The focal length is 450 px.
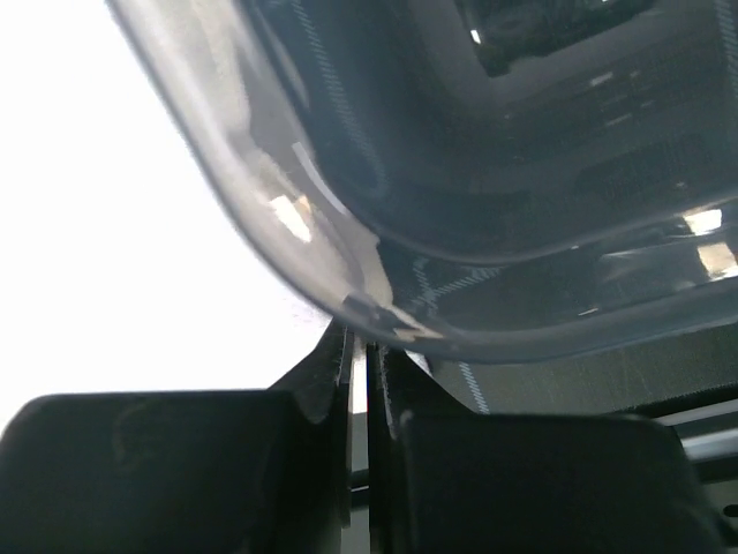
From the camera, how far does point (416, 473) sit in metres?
0.040

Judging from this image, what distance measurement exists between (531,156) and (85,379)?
0.229 metres

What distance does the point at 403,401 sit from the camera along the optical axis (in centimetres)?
8.1

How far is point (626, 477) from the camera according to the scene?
31 mm

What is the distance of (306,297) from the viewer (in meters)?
0.183

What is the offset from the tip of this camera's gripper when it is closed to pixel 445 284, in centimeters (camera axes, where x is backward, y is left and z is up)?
(-2.6, -3.2, 1.5)

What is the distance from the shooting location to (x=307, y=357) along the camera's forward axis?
0.348ft

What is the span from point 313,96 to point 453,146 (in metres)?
0.053

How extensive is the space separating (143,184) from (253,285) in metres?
0.058

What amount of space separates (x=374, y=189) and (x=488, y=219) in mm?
44

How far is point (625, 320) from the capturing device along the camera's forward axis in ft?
0.533

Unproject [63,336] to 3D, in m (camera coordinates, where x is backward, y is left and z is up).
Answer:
(-0.216, 0.148, -0.029)

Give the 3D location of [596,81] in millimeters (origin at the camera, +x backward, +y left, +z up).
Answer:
(-141, -71, 61)

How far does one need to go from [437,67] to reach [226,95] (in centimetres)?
7.6

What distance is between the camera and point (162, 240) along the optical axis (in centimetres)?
18.6

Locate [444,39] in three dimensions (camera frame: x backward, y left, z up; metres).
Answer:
(-0.144, -0.024, 0.076)

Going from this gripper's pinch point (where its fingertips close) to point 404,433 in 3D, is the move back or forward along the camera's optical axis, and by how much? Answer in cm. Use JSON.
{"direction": "back", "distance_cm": 10.8}

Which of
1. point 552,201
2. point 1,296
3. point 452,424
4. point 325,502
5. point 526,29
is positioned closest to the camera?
point 452,424

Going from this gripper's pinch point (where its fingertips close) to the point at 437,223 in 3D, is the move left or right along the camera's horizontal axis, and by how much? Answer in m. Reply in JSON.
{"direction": "right", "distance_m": 0.028}

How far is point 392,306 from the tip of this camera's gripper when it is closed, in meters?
0.030

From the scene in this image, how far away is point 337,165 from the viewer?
6.69 inches

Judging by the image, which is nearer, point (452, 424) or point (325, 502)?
point (452, 424)

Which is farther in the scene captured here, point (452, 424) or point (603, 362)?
point (603, 362)

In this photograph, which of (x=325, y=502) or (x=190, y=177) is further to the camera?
(x=190, y=177)

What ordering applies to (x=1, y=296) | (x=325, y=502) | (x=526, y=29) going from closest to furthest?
(x=325, y=502), (x=526, y=29), (x=1, y=296)

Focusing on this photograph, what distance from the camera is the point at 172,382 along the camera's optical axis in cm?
21.2

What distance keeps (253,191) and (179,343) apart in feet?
0.261
